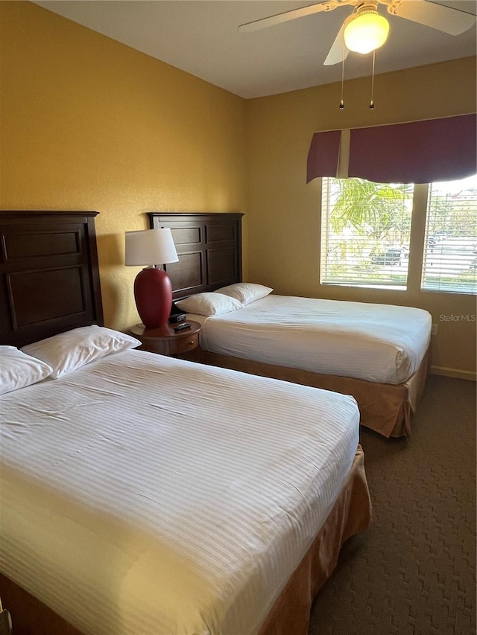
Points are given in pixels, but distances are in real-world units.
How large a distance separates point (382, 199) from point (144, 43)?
2.36 metres

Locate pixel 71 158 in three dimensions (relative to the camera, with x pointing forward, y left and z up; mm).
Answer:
(2543, 1089, 1038)

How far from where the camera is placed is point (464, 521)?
1.94 metres

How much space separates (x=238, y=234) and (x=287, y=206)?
59cm

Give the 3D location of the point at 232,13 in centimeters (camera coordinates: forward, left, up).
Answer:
(239, 3, 187)

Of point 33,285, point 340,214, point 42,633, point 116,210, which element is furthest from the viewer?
point 340,214

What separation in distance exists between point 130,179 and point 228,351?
1513 millimetres

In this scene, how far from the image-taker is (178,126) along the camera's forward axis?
334 cm

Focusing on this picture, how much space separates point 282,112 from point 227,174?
2.72ft

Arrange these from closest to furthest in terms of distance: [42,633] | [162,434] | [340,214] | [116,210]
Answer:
[42,633]
[162,434]
[116,210]
[340,214]

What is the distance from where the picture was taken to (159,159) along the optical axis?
319 cm

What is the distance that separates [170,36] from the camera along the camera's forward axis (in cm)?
268

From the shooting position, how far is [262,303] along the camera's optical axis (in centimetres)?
379

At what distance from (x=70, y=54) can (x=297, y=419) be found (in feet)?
8.51

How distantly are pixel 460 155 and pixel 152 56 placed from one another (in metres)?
2.59

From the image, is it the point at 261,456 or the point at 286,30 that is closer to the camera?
the point at 261,456

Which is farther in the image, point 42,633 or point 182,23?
point 182,23

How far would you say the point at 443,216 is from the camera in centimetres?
344

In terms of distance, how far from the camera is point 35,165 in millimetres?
2354

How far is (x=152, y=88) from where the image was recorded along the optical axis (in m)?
3.05

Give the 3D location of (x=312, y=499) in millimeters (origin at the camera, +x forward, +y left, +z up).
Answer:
(1293, -245, -602)

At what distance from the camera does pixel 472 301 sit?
136 inches

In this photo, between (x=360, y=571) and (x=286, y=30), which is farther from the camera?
(x=286, y=30)
